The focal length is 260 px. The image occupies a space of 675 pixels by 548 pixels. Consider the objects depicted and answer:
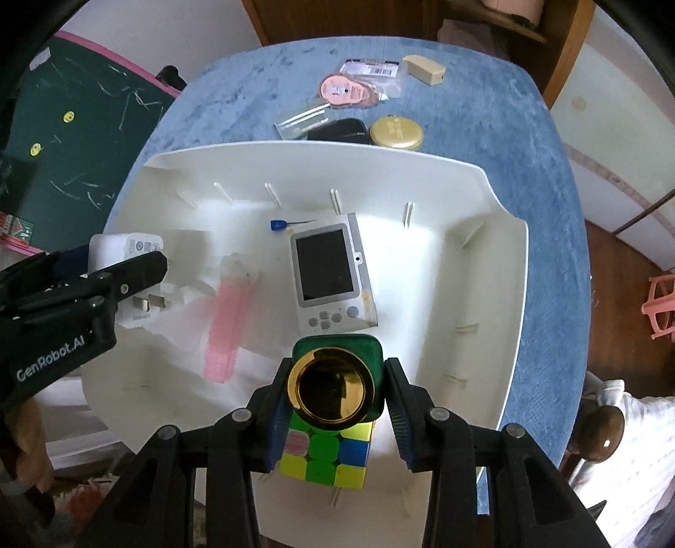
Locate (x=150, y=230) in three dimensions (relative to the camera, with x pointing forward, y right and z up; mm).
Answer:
(204, -192, 69)

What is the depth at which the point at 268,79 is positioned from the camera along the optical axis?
0.283 m

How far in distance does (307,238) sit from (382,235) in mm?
62

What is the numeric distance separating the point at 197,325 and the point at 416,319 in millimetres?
193

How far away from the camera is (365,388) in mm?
86

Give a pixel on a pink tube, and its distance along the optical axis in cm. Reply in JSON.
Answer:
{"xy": [228, 324], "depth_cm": 19.9}

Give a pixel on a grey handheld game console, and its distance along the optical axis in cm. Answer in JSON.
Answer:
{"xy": [331, 276], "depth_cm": 18.5}

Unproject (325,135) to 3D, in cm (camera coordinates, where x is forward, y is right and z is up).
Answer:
(21.7, -1.6, 15.8)

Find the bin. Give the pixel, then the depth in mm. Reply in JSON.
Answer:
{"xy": [481, 178], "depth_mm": 127}

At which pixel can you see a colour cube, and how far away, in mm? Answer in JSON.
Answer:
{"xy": [325, 457], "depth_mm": 135}

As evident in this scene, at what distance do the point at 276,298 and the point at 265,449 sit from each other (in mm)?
158

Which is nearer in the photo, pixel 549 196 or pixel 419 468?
pixel 419 468

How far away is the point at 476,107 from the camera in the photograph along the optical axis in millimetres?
224

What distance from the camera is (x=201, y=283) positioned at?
0.227 meters

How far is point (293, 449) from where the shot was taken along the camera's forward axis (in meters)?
0.138

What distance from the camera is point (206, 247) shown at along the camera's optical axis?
9.22 inches

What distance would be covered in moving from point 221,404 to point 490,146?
0.374 metres

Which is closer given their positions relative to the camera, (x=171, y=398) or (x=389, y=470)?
(x=389, y=470)

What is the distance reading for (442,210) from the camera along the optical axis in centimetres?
17.4

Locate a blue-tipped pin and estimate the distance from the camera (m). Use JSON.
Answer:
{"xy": [280, 225], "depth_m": 0.221}

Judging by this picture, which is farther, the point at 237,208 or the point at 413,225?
the point at 237,208

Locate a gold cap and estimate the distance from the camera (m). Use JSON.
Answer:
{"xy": [333, 387], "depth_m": 0.088}

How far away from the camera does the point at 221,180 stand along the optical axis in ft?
0.663
